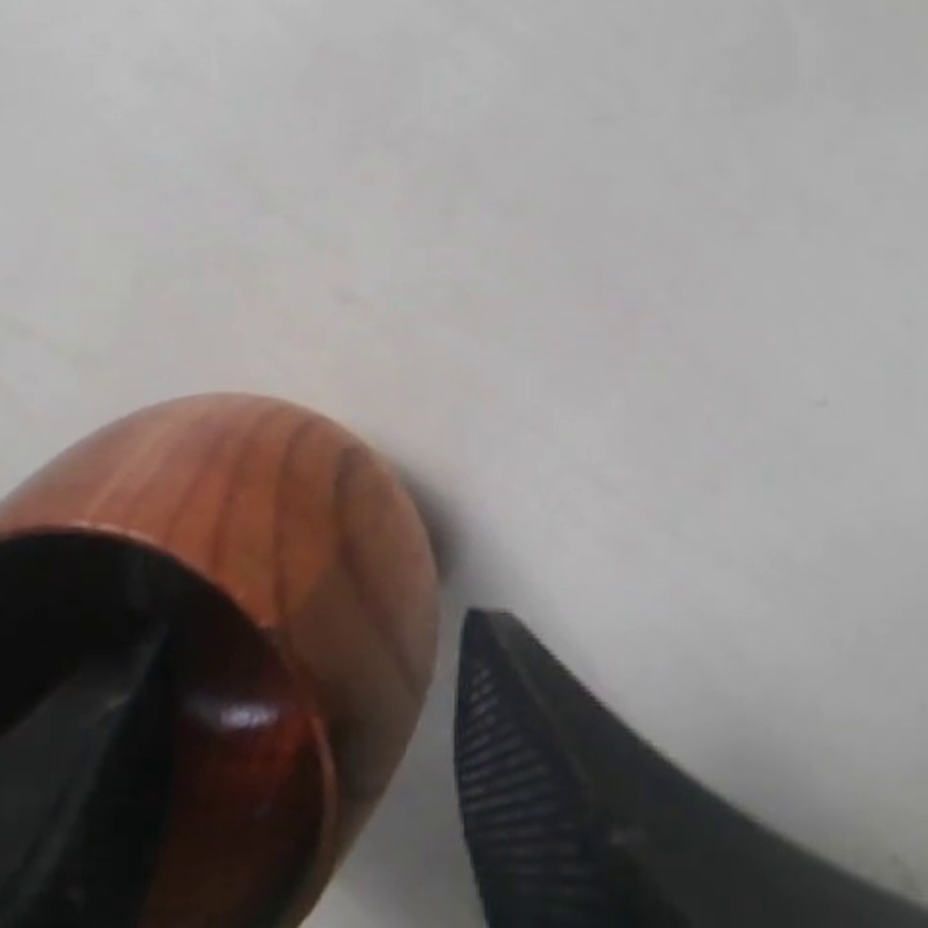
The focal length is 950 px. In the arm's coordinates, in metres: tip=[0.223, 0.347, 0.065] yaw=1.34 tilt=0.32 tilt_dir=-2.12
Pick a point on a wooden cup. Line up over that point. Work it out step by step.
Wooden cup: at (236, 517)
Spot straight below the gripper: (321, 677)
Gap right in the image ≈ -0.013 m
Gap up in the image ≈ 0.019 m
Image right, in the arm's axes = (cos(yaw), sin(yaw)) = (cos(1.34), sin(1.34)) = (0.229, 0.973)
Image up, in the arm's axes = (-sin(yaw), cos(yaw)) = (-0.973, 0.229)
Move = gap right · image right + gap up · image up = -0.013 · (0.229, 0.973) + 0.019 · (-0.973, 0.229) = (-0.021, -0.008) m
New position = tip + move = (0.223, 0.347) + (-0.021, -0.008) = (0.202, 0.339) m
Length of the move = √((-0.021)² + (-0.008)²) = 0.022 m
Lined up already (within 0.02 m)? 0.022 ≥ 0.02, so no
